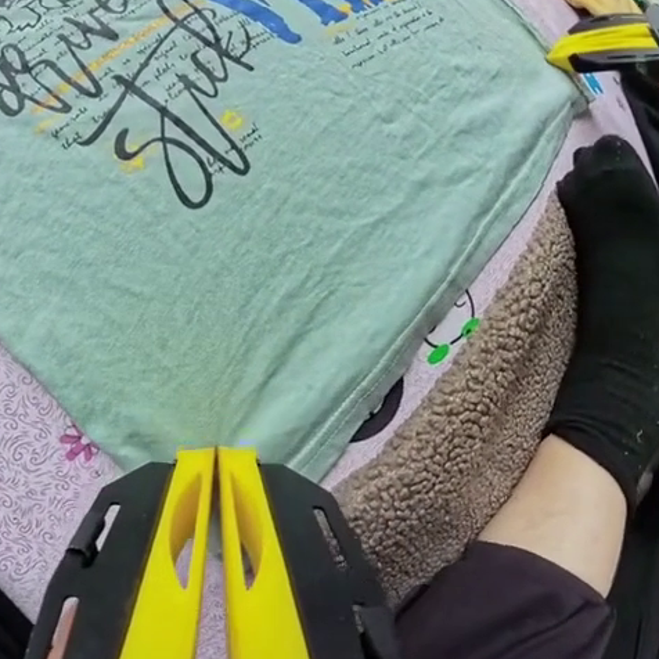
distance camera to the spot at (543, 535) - 8 inches
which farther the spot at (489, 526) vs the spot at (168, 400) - the spot at (489, 526)
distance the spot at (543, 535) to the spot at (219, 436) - 8 inches
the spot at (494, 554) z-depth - 8 inches
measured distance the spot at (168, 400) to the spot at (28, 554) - 5 inches
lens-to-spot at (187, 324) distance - 7 inches
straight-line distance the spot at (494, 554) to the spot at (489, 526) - 2 inches
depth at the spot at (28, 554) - 5 inches
